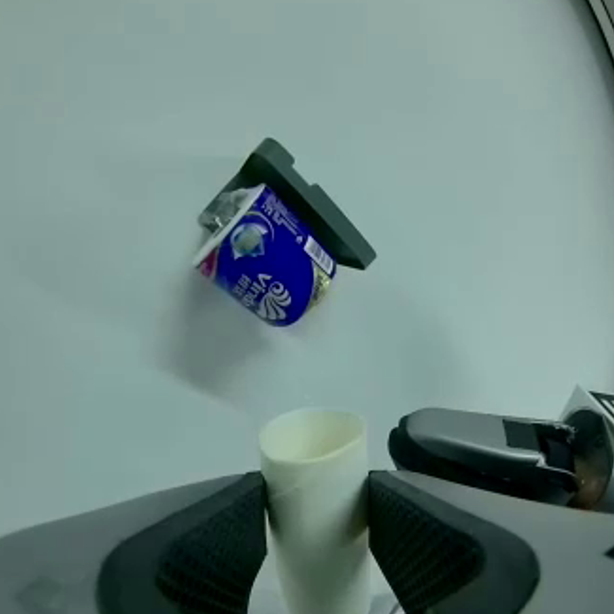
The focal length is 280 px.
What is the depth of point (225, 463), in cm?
42.3
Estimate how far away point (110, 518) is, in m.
0.06
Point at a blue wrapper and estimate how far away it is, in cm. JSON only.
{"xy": [261, 257], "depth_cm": 22.2}
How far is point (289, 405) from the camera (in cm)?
43.4
